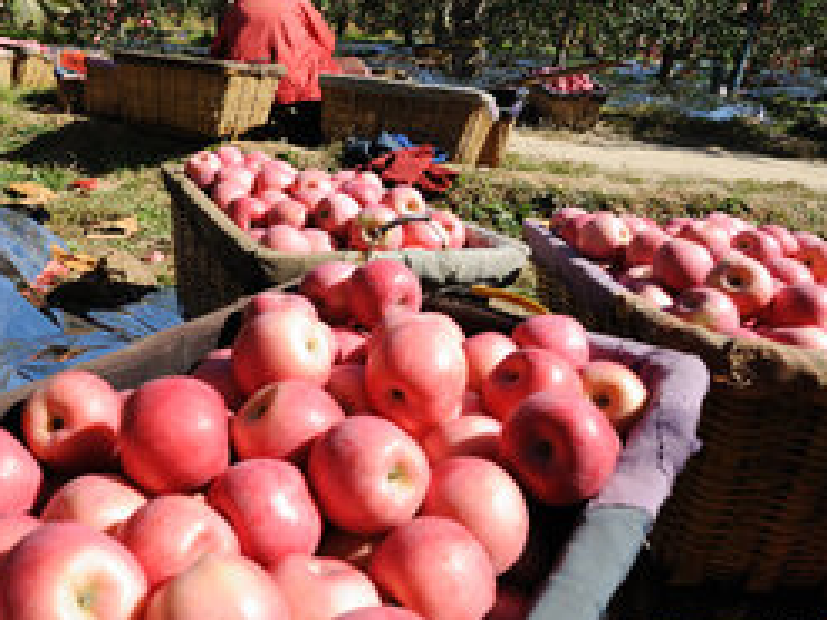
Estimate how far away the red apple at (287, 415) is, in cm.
59.1
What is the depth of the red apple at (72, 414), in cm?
59.9
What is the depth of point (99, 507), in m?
0.526
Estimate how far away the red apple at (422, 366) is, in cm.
62.6
